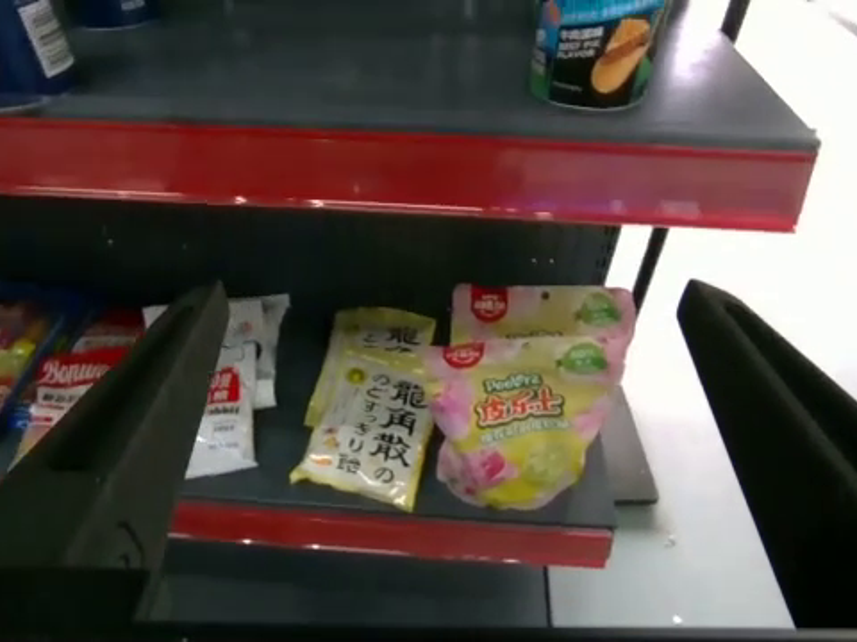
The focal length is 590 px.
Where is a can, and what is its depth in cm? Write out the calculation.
Location: (595, 38)
Opposite edges: (534, 55), (652, 55)
Apparent size = 652 − 534 = 118 px
Physical size ≈ 5.8 cm
Distance = focal length × physical size ÷ apparent size = 590 × 5.8 ÷ 118 = 29.0 cm
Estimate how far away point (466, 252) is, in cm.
72.6
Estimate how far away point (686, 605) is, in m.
1.10
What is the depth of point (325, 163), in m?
0.30
